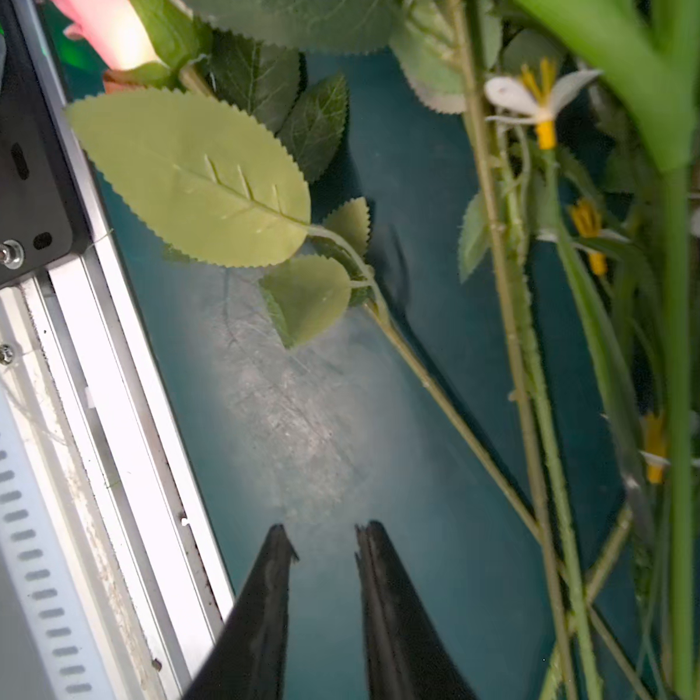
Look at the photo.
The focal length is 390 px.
> Horizontal alignment with the stems at (548, 430) requires moving which way, left or right?
right
> How much does the wrist need to advance for the fingertips to be even with the stems at (548, 430) (centimeters)? Number only.
6.2
